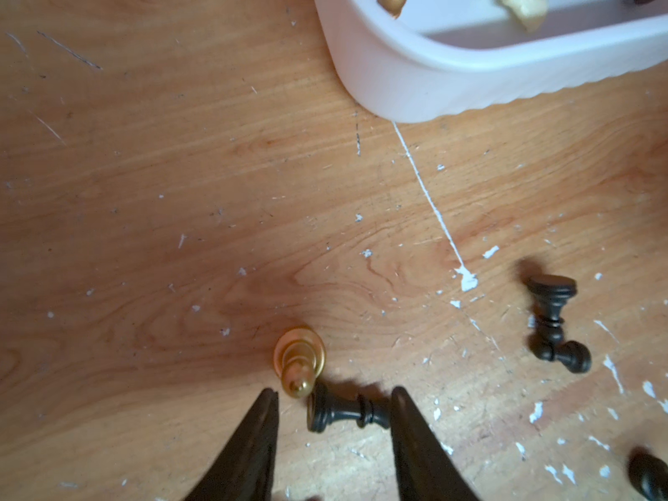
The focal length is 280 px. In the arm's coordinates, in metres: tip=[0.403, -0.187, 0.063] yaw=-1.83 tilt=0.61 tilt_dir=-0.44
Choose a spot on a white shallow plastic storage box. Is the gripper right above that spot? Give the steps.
White shallow plastic storage box: at (446, 59)
Spot straight below the gripper: (322, 366)
Offset right in the picture ≈ 0.035 m
Offset up in the picture ≈ 0.105 m
Picture right, in the arm's axes = (cos(yaw), sin(yaw)) = (cos(-1.83), sin(-1.83)) = (-0.256, -0.967)
Picture up, in the arm's axes = (-sin(yaw), cos(yaw)) = (0.967, -0.256)
Move = offset right * picture right + offset up * picture up = 0.035 * (-0.256, -0.967) + 0.105 * (0.967, -0.256) = (0.093, -0.061) m
Target = tip + move = (0.403, -0.187) + (0.093, -0.061) = (0.496, -0.248) m
Distance to move = sqrt(0.093^2 + (-0.061)^2) = 0.111 m
Lined up (within 0.02 m)? 0.111 >= 0.02, so no
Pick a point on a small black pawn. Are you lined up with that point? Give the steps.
Small black pawn: at (329, 408)
Spot straight below the gripper: (322, 366)
Offset right in the picture ≈ 0.003 m
Offset up in the picture ≈ -0.016 m
Picture right, in the arm's axes = (cos(yaw), sin(yaw)) = (cos(-1.83), sin(-1.83)) = (-0.256, -0.967)
Picture up, in the arm's axes = (-sin(yaw), cos(yaw)) = (0.967, -0.256)
Move = offset right * picture right + offset up * picture up = 0.003 * (-0.256, -0.967) + (-0.016) * (0.967, -0.256) = (-0.016, 0.001) m
Target = tip + move = (0.403, -0.187) + (-0.016, 0.001) = (0.387, -0.186) m
Distance to move = sqrt((-0.016)^2 + 0.001^2) = 0.016 m
Lined up (within 0.02 m)? 0.016 < 0.02, so yes
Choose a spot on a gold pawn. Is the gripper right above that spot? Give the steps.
Gold pawn: at (298, 359)
Spot straight below the gripper: (322, 366)
Offset right in the picture ≈ -0.011 m
Offset up in the picture ≈ 0.006 m
Picture right, in the arm's axes = (cos(yaw), sin(yaw)) = (cos(-1.83), sin(-1.83)) = (-0.256, -0.967)
Picture up, in the arm's axes = (-sin(yaw), cos(yaw)) = (0.967, -0.256)
Move = offset right * picture right + offset up * picture up = -0.011 * (-0.256, -0.967) + 0.006 * (0.967, -0.256) = (0.009, 0.009) m
Target = tip + move = (0.403, -0.187) + (0.009, 0.009) = (0.412, -0.178) m
Distance to move = sqrt(0.009^2 + 0.009^2) = 0.013 m
Lined up (within 0.02 m)? 0.013 < 0.02, so yes
